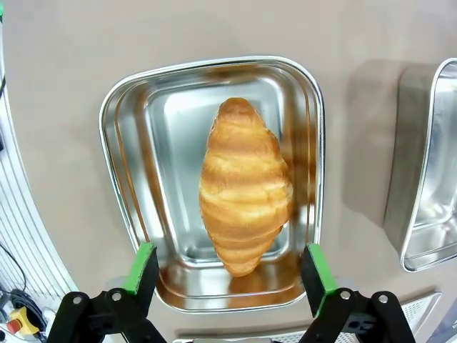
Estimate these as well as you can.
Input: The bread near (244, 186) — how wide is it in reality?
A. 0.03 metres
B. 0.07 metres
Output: B
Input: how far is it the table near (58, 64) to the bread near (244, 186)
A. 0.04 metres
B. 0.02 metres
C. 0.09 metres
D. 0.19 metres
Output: D
